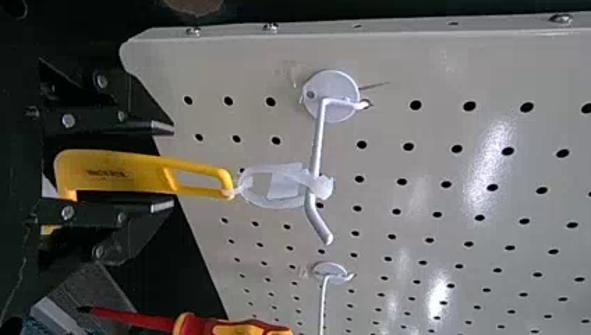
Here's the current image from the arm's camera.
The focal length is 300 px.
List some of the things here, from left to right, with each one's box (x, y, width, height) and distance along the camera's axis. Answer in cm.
1. white metal pegboard: [121, 13, 470, 322], 21.0 cm
2. white zip tie: [222, 165, 111, 44], 11.5 cm
3. white metal hook: [301, 70, 68, 176], 17.6 cm
4. white metal hook: [312, 262, 43, 73], 28.5 cm

